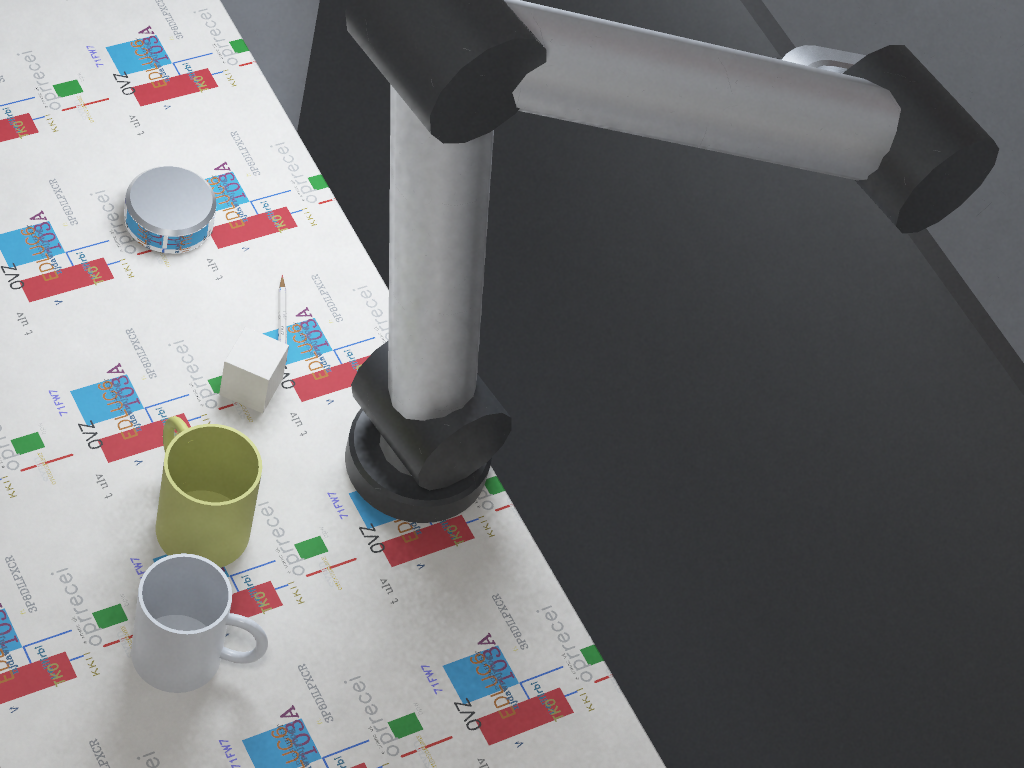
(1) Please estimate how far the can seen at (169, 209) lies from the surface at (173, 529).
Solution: 0.36 m
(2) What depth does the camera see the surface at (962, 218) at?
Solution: 3.66 m
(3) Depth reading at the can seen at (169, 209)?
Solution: 2.33 m
